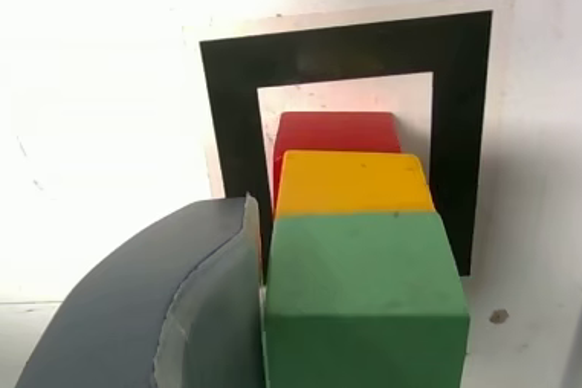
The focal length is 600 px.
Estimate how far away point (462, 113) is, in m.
0.211
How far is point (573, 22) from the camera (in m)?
0.190
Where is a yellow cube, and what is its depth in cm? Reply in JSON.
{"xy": [324, 182], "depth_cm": 15.8}
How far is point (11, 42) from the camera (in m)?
0.212
